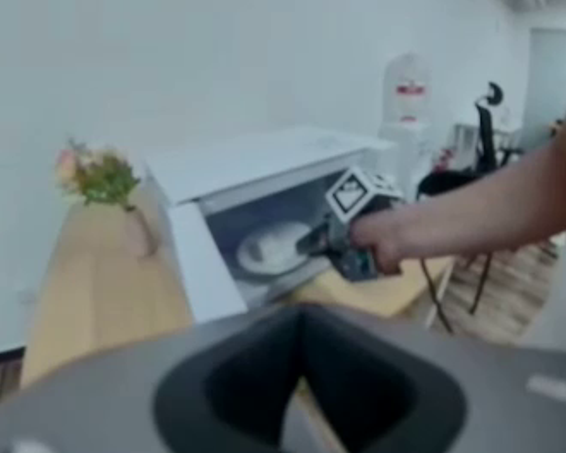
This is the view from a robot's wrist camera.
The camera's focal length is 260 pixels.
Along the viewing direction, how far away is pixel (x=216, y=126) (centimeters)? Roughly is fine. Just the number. 112
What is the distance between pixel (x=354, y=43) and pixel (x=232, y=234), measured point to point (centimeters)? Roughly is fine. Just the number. 140
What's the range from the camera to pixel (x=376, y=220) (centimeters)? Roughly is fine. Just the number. 35
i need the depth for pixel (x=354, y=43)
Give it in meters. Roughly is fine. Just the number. 1.27
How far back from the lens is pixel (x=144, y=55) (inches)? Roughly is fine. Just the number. 33
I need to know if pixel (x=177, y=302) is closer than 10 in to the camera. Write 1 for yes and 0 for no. 0
